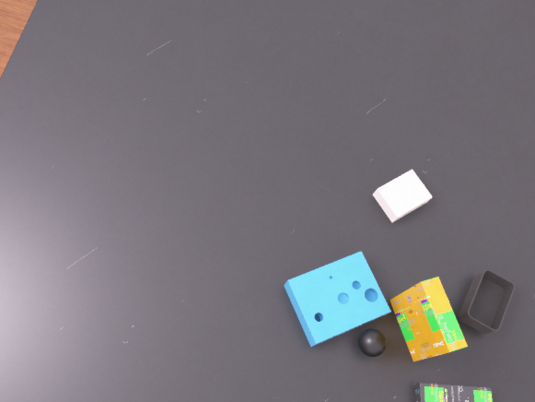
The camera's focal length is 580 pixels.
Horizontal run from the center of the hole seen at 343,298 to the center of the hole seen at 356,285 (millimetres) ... 29 mm
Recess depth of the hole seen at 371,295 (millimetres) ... 13 mm
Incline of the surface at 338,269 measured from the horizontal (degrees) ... 0 degrees
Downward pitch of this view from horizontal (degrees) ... 68 degrees
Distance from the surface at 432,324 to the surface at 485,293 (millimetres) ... 184 mm
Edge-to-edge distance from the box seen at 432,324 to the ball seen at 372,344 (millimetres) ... 36 mm
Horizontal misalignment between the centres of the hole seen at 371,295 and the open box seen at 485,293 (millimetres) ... 184 mm
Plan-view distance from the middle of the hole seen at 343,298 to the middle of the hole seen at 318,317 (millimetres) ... 46 mm
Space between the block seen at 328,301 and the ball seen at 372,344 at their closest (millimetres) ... 9 mm
